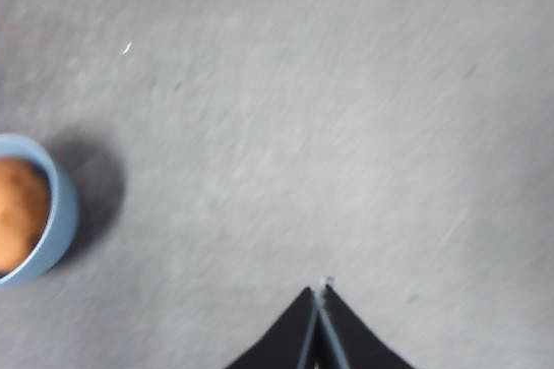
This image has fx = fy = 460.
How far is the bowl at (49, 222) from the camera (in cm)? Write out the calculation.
Real size ≈ 10.2 cm
Edges: (34, 140), (34, 278)
Size in the image = 278 - 140 = 138 px
Distance from the camera = focal length × real size / size in the image = 460 × 10.2 / 138 = 34.0 cm
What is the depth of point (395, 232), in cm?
33.5
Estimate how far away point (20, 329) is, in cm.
35.7
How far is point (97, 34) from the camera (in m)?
0.424
